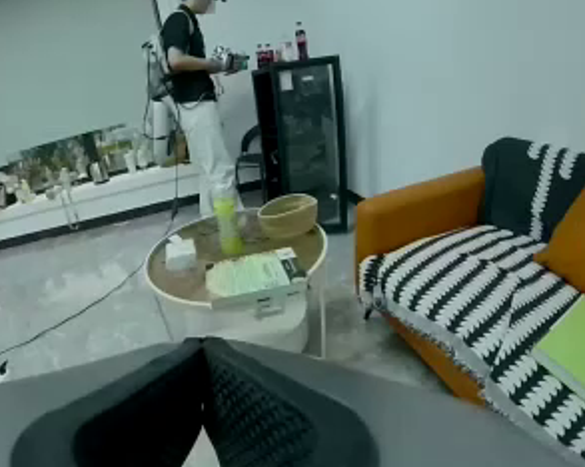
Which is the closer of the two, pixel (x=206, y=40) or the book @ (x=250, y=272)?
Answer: Of the two, pixel (x=206, y=40) and the book @ (x=250, y=272), the one nearest the camera is the book @ (x=250, y=272).
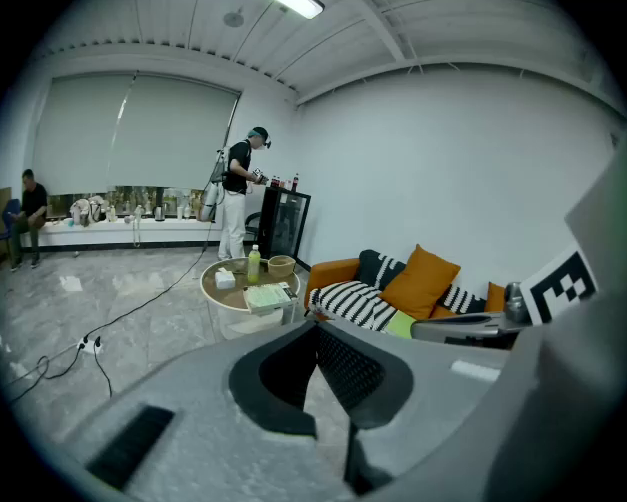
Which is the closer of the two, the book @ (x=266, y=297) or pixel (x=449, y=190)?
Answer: Of the two, the book @ (x=266, y=297) and pixel (x=449, y=190), the one nearest the camera is the book @ (x=266, y=297).
